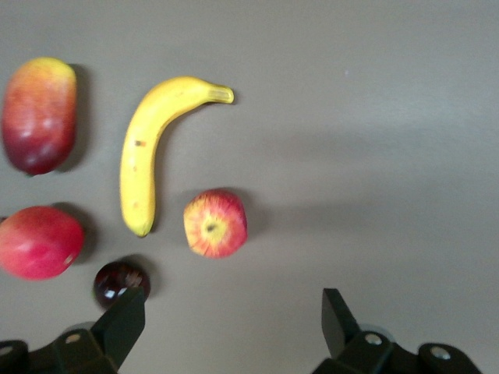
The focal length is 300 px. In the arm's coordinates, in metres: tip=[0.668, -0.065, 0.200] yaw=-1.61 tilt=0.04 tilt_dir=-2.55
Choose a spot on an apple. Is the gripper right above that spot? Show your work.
Apple: pixel (215, 225)
Spot straight below the gripper: (238, 236)
Gap right in the picture ≈ -0.022 m
Gap up in the picture ≈ 0.012 m
Picture right, in the arm's axes = (cos(yaw), sin(yaw)) = (cos(-1.61), sin(-1.61)) = (-0.039, -0.999)
Picture up, in the arm's axes = (-sin(yaw), cos(yaw)) = (0.999, -0.039)
Move = gap right * picture right + gap up * picture up = -0.022 * (-0.039, -0.999) + 0.012 * (0.999, -0.039) = (0.013, 0.022) m
Goal = tip + move = (0.668, -0.065) + (0.013, 0.022) = (0.681, -0.043) m
Distance to move = sqrt(0.013^2 + 0.022^2) = 0.026 m
Lined up (within 0.02 m)? 0.026 >= 0.02, so no
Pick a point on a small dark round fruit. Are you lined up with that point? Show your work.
Small dark round fruit: pixel (118, 276)
Spot straight below the gripper: (238, 236)
Gap right in the picture ≈ -0.131 m
Gap up in the picture ≈ -0.046 m
Picture right, in the arm's axes = (cos(yaw), sin(yaw)) = (cos(-1.61), sin(-1.61)) = (-0.039, -0.999)
Picture up, in the arm's axes = (-sin(yaw), cos(yaw)) = (0.999, -0.039)
Move = gap right * picture right + gap up * picture up = -0.131 * (-0.039, -0.999) + (-0.046) * (0.999, -0.039) = (-0.041, 0.133) m
Goal = tip + move = (0.668, -0.065) + (-0.041, 0.133) = (0.627, 0.068) m
Distance to move = sqrt((-0.041)^2 + 0.133^2) = 0.139 m
Lined up (within 0.02 m)? 0.139 >= 0.02, so no
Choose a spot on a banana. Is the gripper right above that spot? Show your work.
Banana: pixel (175, 97)
Spot straight below the gripper: (238, 236)
Gap right in the picture ≈ -0.060 m
Gap up in the picture ≈ 0.141 m
Picture right, in the arm's axes = (cos(yaw), sin(yaw)) = (cos(-1.61), sin(-1.61)) = (-0.039, -0.999)
Picture up, in the arm's axes = (-sin(yaw), cos(yaw)) = (0.999, -0.039)
Move = gap right * picture right + gap up * picture up = -0.060 * (-0.039, -0.999) + 0.141 * (0.999, -0.039) = (0.143, 0.054) m
Goal = tip + move = (0.668, -0.065) + (0.143, 0.054) = (0.811, -0.011) m
Distance to move = sqrt(0.143^2 + 0.054^2) = 0.153 m
Lined up (within 0.02 m)? 0.153 >= 0.02, so no
